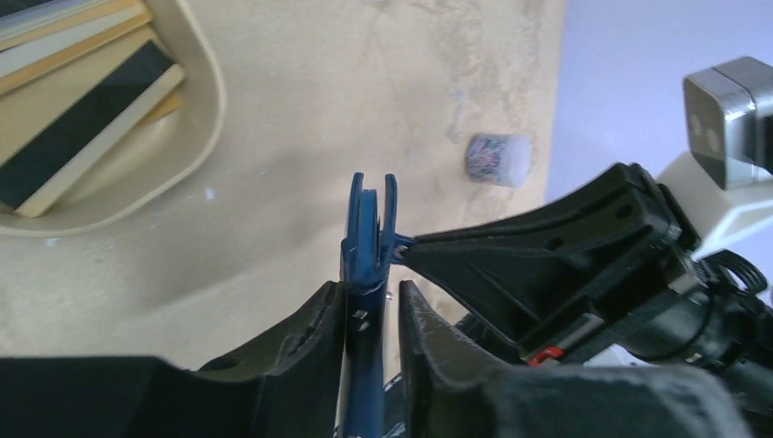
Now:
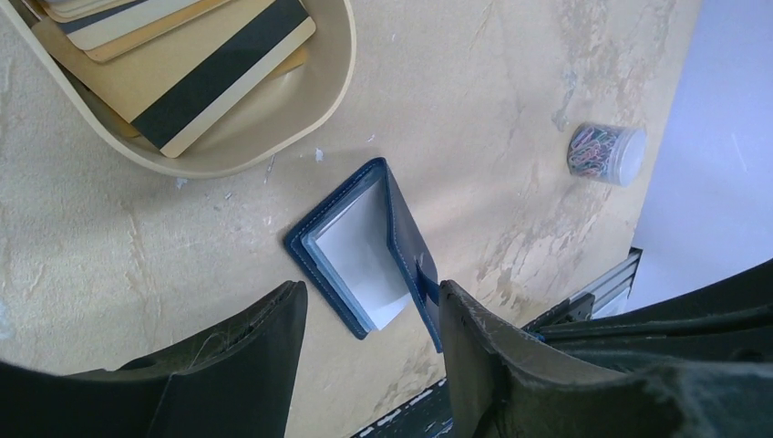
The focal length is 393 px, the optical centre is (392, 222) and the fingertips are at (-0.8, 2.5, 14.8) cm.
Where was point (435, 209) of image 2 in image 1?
[340, 231]
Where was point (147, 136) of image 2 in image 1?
[2, 198]
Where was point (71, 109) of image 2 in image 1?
out of view
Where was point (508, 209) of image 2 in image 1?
[416, 221]
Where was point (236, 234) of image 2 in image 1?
[126, 285]
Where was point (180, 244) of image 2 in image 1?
[59, 304]
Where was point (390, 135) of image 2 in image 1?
[284, 166]
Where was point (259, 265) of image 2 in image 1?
[157, 313]
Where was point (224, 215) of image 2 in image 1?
[109, 267]
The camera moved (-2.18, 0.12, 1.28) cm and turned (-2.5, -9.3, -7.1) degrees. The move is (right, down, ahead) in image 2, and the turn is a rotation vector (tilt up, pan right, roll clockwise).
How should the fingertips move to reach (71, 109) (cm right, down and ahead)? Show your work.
Same point in image 1: out of view, so can't triangulate
Depth ≈ 14.2 cm
Right of the camera ≈ -11.8 cm
Down from the camera ≈ -4.2 cm
Offset = (right, down, depth) - fingertips = (-11.8, -4.2, 14.2) - (-0.8, 2.5, 14.8) = (-11.0, -6.7, -0.6) cm
Between the fingers? no
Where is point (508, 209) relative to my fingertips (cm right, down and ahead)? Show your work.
Same point in image 1: (416, 221)
Lens distortion: small
Without the rotation = (416, 221) rotated by (2.5, 9.3, 7.1) degrees = (482, 211)
Parallax in x = 482 - 508 = -26 px
Pixels from centre = 482 - 392 = 90 px
Depth = (focal length * move right - pixels from centre * move ahead) / parallax = (393 * (-2.18) - 90 * 1.28) / (-26) = (-856.74 - 115.2) / (-26) = -971.94 / (-26) = 37.4 cm
Right of the camera = (x - centre x) * depth / focal length = (508 - 392) * 37.4 / 393 = 11.0 cm
Down from the camera = (y - centre y) * depth / focal length = (209 - 222) * 37.4 / 393 = -1.2 cm
Offset = (right, down, depth) - fingertips = (11.0, -1.2, 37.4) - (-0.8, 2.5, 14.8) = (11.8, -3.7, 22.6) cm
Between the fingers? no
